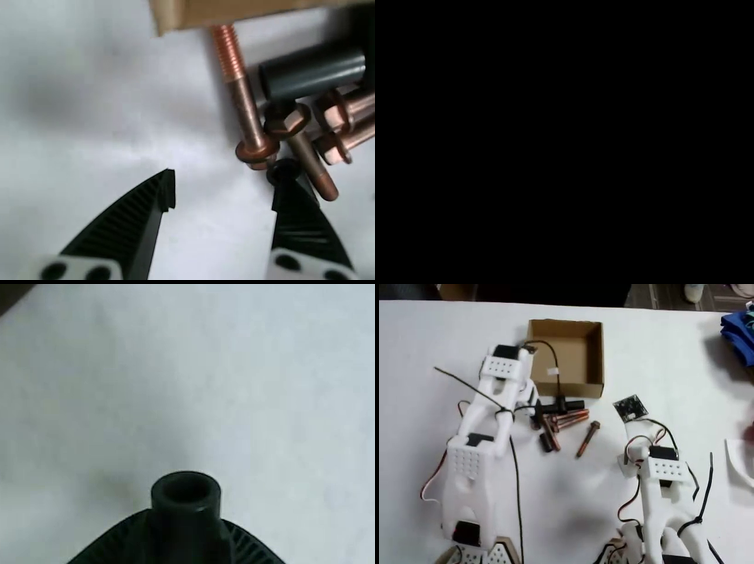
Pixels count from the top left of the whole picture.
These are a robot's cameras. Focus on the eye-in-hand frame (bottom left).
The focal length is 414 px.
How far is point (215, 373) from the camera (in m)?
0.14
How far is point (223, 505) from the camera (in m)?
0.16
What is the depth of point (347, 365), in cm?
14.8
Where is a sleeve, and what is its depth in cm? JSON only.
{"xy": [185, 539], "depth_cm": 11.7}
